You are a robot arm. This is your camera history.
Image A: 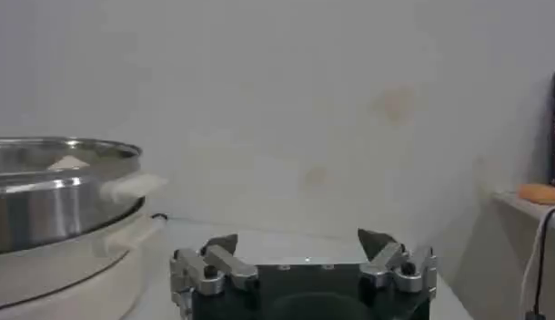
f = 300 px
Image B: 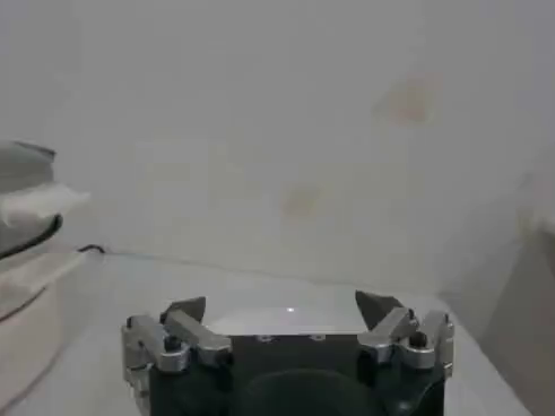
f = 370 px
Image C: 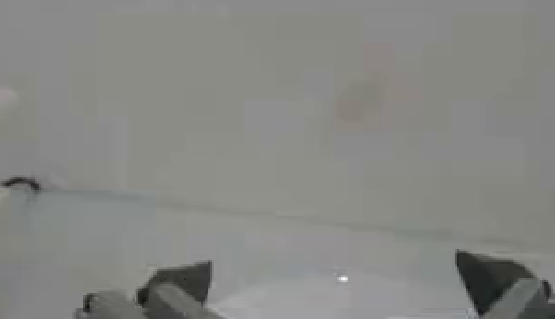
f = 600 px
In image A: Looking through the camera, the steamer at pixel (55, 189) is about 29.6 centimeters away.
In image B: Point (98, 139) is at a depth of 64.6 centimeters.
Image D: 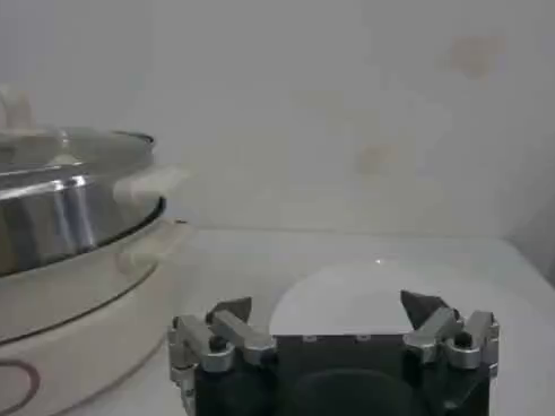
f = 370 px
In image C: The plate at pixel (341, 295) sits 48.5 centimeters from the camera.
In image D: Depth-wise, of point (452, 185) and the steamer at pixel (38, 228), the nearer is the steamer at pixel (38, 228).
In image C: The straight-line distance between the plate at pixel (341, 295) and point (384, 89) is 23.6 centimeters.
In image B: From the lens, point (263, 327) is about 45.9 centimeters away.
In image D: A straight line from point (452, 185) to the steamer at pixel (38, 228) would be 60.9 centimeters long.
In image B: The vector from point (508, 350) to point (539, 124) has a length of 39.4 centimeters.
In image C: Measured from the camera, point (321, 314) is 46.6 centimeters away.
